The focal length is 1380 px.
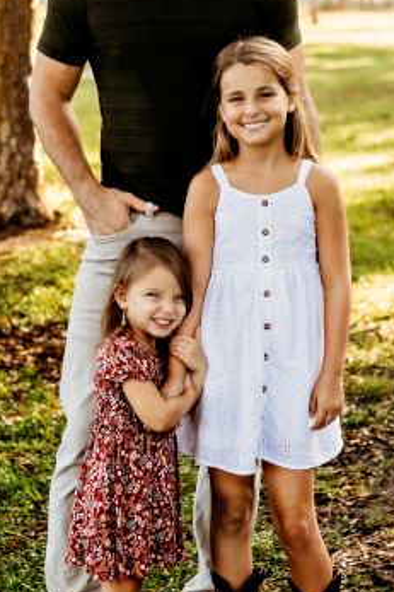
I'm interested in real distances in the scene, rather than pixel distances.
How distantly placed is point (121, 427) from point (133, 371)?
0.52ft

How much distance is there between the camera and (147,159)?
3.76 m

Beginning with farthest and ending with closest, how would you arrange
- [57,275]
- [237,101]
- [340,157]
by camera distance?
[340,157] > [57,275] > [237,101]

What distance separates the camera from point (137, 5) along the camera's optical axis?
3643 mm

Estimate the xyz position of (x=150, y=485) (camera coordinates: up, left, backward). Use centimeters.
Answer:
(-50, 12, -368)

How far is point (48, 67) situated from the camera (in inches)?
150

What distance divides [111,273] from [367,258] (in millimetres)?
5997

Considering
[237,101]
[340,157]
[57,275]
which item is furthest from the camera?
[340,157]

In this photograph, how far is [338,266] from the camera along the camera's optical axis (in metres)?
3.59

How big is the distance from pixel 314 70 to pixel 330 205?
25.0m

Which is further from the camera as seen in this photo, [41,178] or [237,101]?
[41,178]

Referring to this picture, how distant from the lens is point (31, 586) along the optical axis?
4.68 metres

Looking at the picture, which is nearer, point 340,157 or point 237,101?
point 237,101

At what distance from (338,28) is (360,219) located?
140 feet

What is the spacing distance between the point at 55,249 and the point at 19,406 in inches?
121

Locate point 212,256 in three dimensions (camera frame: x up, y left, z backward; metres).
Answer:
(0.10, -0.04, -3.62)

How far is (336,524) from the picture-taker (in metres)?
5.22

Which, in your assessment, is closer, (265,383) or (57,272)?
(265,383)

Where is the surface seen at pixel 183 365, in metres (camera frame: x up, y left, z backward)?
(-0.18, 0.04, -3.63)

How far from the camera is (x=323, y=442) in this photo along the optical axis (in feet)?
12.0

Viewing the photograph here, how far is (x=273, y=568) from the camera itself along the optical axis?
4.80 meters

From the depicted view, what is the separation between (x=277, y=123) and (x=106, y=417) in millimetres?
890

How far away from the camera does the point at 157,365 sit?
3.64 m
